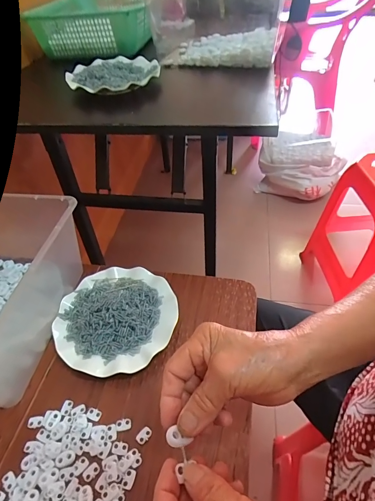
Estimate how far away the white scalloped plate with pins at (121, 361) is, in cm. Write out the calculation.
Opposite edges: (53, 321), (177, 321)
Actual size ≈ 19.0 cm
Size in the image = 177 - 53 = 124 px
Focal length ≈ 320 px
Depth = focal length · actual size / size in the image = 320 · 19.0 / 124 = 49.0 cm
